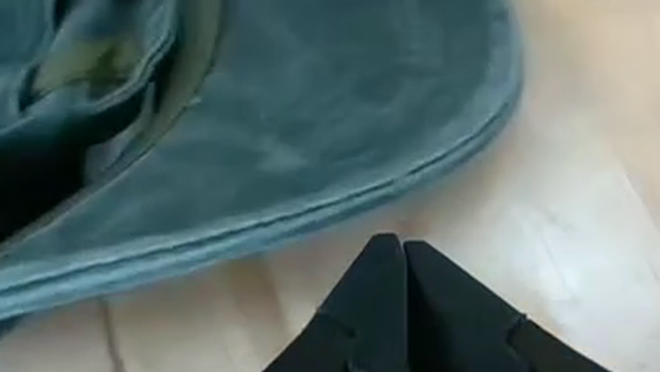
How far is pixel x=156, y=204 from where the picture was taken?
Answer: 13.4 centimetres
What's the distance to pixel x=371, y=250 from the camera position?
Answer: 10.1 centimetres
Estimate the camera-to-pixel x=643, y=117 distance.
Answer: 14.5 centimetres
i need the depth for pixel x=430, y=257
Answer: 9.6 centimetres
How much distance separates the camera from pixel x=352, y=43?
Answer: 15.7 centimetres
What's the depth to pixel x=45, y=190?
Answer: 15.5 centimetres
